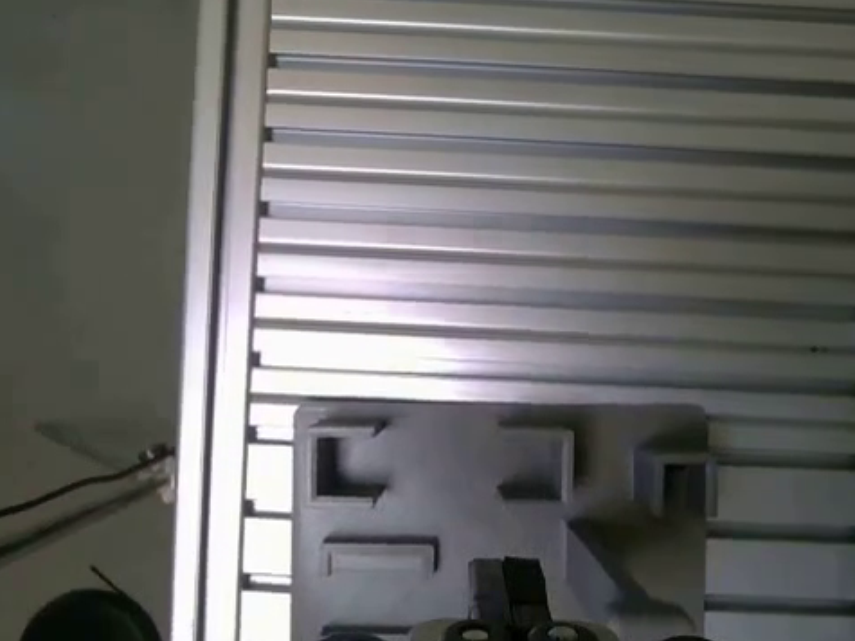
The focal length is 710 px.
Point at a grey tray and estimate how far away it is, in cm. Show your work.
Pixel: (463, 470)
Endpoints: (295, 525), (704, 532)
Apparent size = sqrt((704 - 295)^2 + (532 - 525)^2) = 409 px
True size: about 21.4 cm
Distance from the camera = focal length * true size / apparent size = 710 * 21.4 / 409 = 37.1 cm
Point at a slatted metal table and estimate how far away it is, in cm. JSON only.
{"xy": [589, 198], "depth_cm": 37.5}
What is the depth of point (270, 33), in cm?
37.5
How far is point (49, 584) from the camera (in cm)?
117.6
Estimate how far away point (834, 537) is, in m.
0.378
